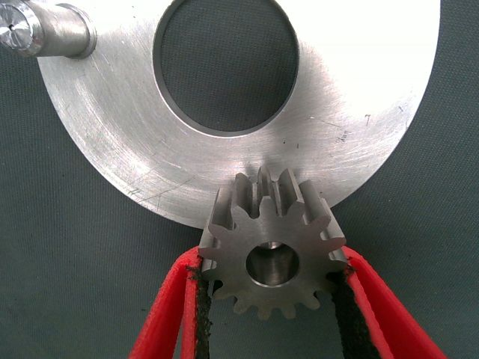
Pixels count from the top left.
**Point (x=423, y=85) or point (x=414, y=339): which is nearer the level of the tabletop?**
point (x=423, y=85)

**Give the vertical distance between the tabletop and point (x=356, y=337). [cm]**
6.2 cm

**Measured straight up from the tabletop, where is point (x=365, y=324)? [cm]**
6.3 cm

